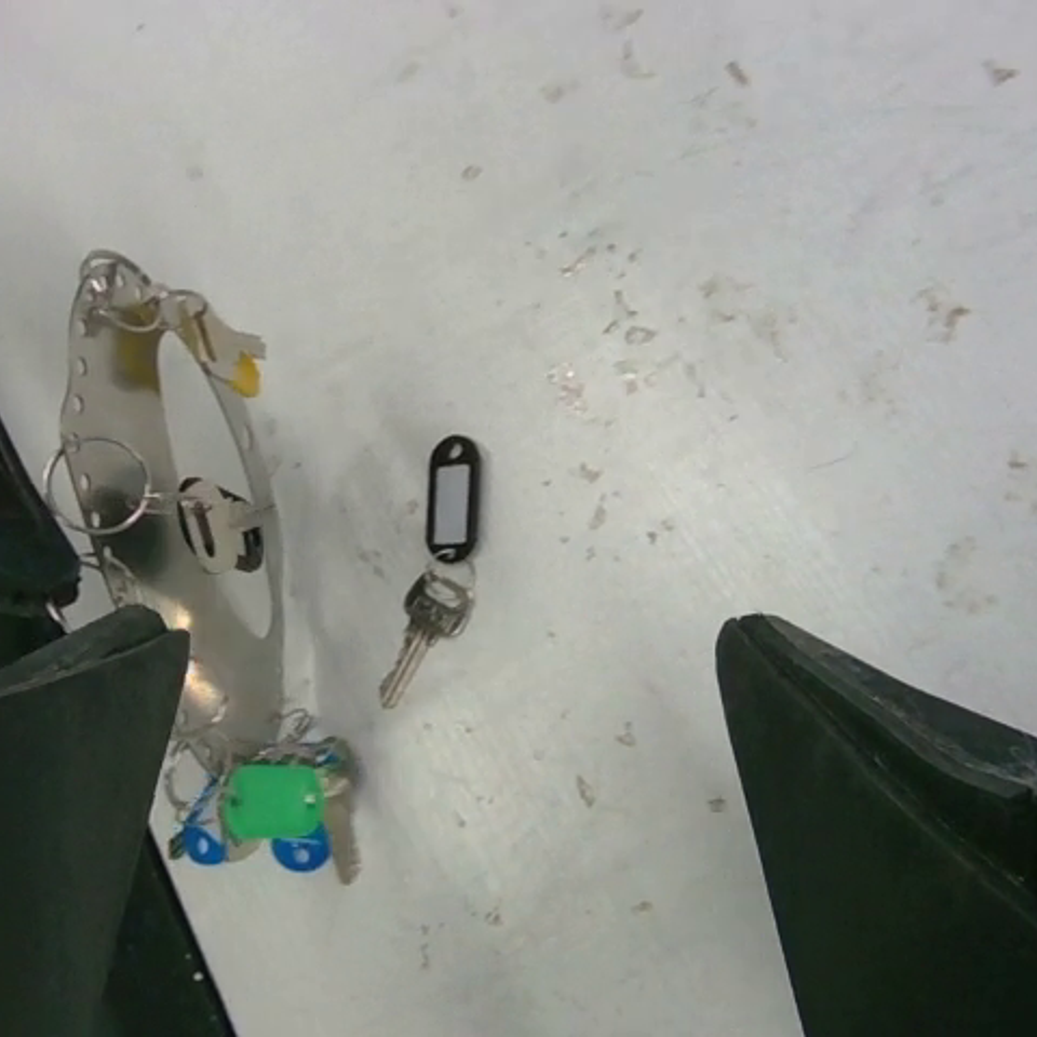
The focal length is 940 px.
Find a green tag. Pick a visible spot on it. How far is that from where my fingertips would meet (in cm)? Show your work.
Where the fingertips would meet: pixel (445, 632), depth ≈ 14.9 cm
Green tag: pixel (277, 789), depth ≈ 33.5 cm
Ahead = object depth - fingertip depth = 33.5 - 14.9 = 18.6 cm
Right of the fingertips ≈ -6.4 cm
Down from the fingertips ≈ 7.9 cm
Distance = √(ahead² + right² + down²) = √(18.6² + (-6.4)² + 7.9²) = 21.2 cm
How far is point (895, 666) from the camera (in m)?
0.310
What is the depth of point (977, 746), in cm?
8.8
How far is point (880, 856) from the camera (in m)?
0.094
